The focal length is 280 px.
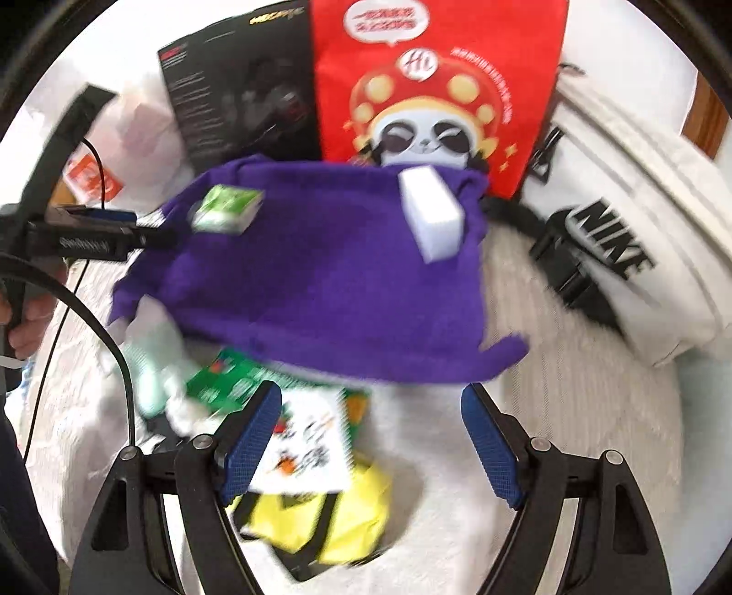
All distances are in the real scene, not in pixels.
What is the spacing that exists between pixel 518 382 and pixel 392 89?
0.285 m

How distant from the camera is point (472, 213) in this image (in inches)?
9.47

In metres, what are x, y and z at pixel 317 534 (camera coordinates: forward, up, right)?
(0.122, -0.128, -0.032)

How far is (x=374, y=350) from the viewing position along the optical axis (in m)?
0.169

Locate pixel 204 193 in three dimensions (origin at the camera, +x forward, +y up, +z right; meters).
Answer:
(0.287, 0.149, -0.213)

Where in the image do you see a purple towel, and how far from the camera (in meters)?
[330,274], 0.241 meters

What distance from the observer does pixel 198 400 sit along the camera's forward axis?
158mm

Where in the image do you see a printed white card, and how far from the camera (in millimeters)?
(311, 449), 144 millimeters

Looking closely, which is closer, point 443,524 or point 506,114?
point 443,524

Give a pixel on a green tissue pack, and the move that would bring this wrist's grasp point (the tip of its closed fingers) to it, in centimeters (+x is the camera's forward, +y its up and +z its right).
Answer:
[227,208], offset (12.5, 14.4, -15.4)

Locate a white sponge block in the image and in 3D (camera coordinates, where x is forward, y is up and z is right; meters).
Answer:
(432,215), at (0.210, 0.075, 0.048)

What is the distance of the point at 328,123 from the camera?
25.3cm

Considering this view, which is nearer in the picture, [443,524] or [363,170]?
[443,524]

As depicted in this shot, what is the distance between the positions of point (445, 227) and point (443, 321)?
7.5cm

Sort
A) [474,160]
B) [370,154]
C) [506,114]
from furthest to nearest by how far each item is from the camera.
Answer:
[370,154]
[474,160]
[506,114]

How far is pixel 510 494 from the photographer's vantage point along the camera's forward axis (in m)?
0.060

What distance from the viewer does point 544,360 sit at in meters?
0.203

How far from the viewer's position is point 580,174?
18.9 cm

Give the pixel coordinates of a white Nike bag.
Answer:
(631, 238)

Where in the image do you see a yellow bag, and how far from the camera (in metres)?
[330,522], 0.125 metres

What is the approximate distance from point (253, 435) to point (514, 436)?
0.274ft

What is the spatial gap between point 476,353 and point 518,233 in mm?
193

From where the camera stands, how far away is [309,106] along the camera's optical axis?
0.238 m
